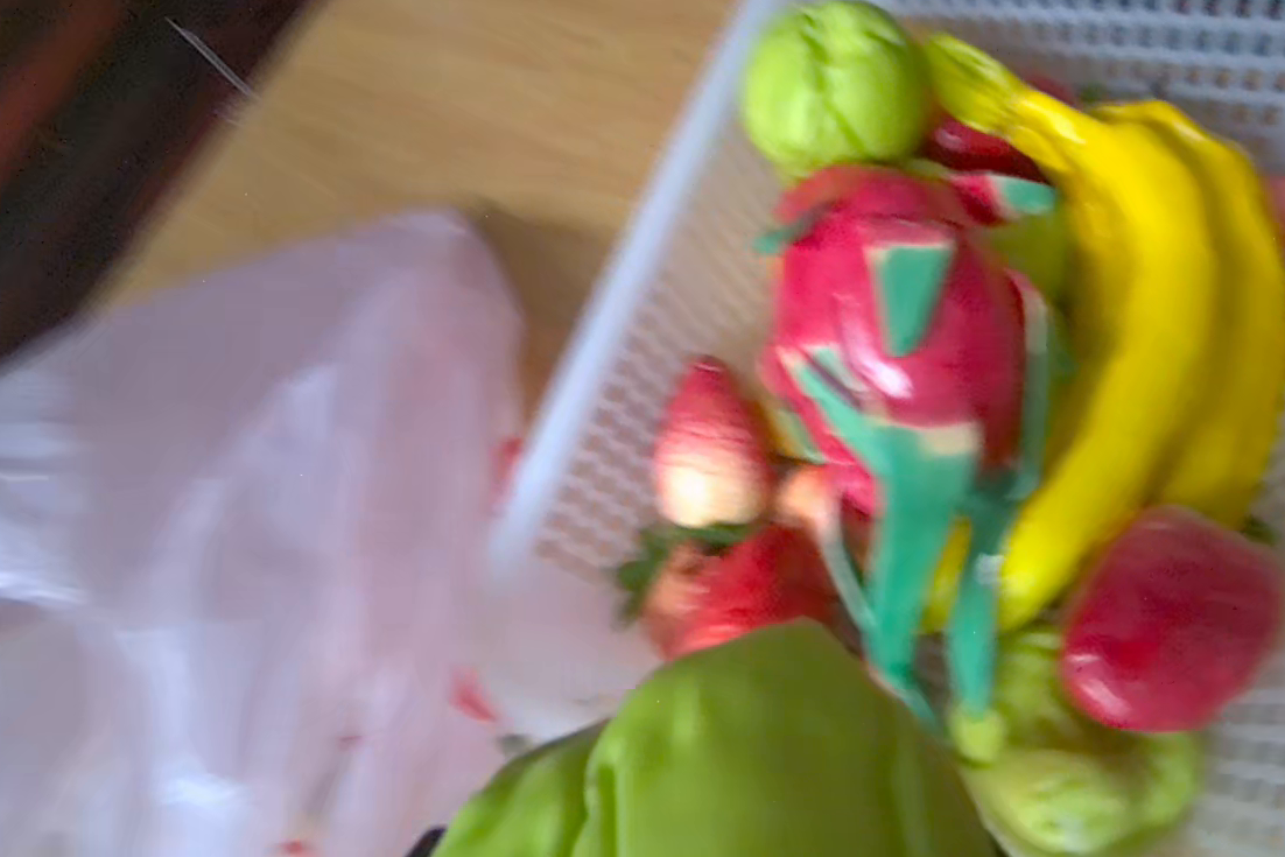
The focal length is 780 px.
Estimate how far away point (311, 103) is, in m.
0.624
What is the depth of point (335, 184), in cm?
57.3
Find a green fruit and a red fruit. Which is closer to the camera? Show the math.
Green fruit: pixel (831, 81), depth: about 28.6 cm
Red fruit: pixel (1181, 599), depth: about 22.0 cm
Compare the depths: 22.0 < 28.6
Answer: red fruit
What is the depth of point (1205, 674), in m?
0.213
